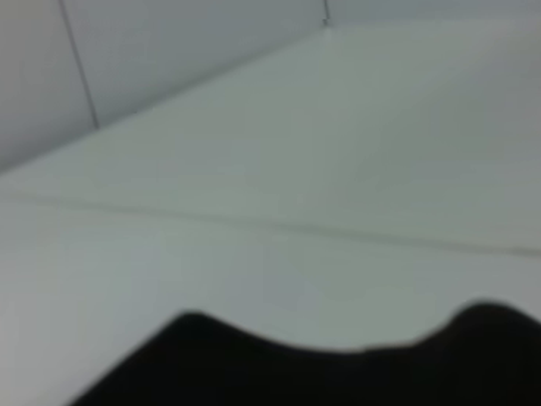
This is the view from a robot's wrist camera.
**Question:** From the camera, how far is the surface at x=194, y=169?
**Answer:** Approximately 751 millimeters

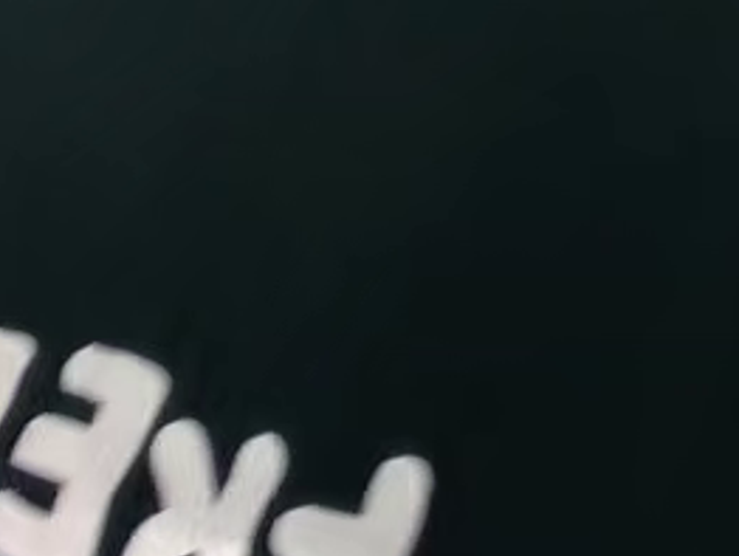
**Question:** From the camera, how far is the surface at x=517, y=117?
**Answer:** Approximately 387 millimeters

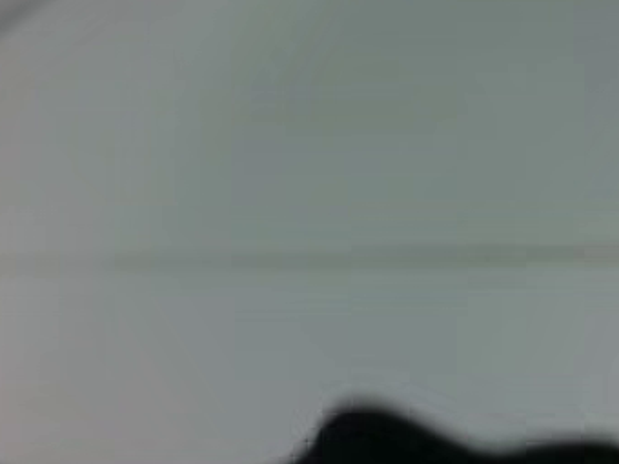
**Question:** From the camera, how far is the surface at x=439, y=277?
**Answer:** Approximately 419 millimeters

